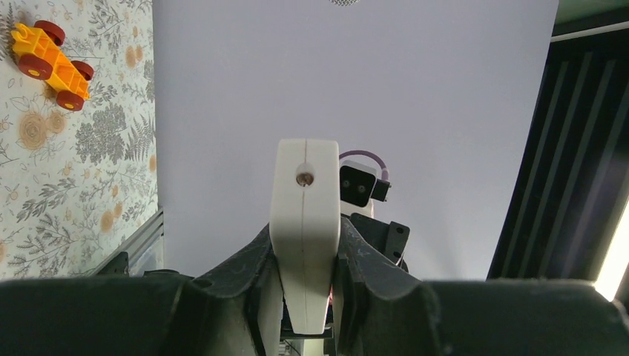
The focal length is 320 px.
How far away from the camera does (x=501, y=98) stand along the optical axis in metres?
0.799

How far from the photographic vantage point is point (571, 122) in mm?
1957

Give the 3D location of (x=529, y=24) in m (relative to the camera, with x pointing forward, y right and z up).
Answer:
(0.758, 0.514, 0.376)

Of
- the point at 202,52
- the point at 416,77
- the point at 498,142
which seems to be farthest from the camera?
the point at 498,142

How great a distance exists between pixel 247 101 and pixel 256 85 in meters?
0.043

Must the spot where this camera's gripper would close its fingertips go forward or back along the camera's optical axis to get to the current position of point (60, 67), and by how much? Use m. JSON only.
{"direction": "forward", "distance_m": 0.223}

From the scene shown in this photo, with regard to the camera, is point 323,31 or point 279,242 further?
point 323,31

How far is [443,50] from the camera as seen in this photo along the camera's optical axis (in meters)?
0.763

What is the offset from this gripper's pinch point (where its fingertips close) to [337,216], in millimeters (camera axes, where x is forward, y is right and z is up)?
(-60, 8, 9)

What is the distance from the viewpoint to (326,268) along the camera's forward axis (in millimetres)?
105

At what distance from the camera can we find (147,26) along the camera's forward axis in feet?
2.141

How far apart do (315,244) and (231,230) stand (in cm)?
79.7

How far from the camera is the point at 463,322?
0.032 m

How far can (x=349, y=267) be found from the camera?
89 millimetres

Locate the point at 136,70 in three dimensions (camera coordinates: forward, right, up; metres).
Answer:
(0.620, -0.352, 0.219)

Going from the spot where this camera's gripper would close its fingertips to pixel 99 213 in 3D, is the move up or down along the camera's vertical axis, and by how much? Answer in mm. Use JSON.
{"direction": "down", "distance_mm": 35}

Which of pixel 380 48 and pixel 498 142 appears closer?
pixel 380 48

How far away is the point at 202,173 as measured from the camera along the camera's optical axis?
2.618ft

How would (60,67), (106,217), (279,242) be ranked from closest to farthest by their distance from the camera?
(279,242) → (60,67) → (106,217)

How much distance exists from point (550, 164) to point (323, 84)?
2.037m

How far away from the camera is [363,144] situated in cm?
81.4

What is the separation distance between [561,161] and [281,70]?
201.6 centimetres

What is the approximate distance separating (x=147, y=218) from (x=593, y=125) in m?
2.360

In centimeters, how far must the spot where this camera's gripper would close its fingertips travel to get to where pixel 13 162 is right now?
38.3

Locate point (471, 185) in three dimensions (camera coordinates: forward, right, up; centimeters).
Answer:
(86.1, 42.1, -1.2)

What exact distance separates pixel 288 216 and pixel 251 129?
72.4cm

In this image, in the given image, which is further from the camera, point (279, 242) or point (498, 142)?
point (498, 142)
